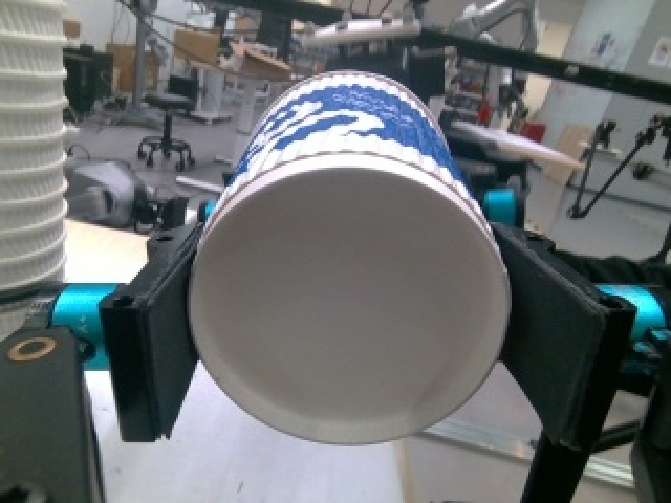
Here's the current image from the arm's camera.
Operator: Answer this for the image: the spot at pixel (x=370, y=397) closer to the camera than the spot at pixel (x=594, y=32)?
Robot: Yep.
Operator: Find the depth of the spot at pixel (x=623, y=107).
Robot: 325.2 cm.
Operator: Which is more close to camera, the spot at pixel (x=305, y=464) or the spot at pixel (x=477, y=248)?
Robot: The spot at pixel (x=477, y=248).
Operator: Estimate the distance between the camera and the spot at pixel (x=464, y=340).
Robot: 8.7 cm.
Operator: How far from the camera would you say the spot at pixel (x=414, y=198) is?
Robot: 7.9 cm.
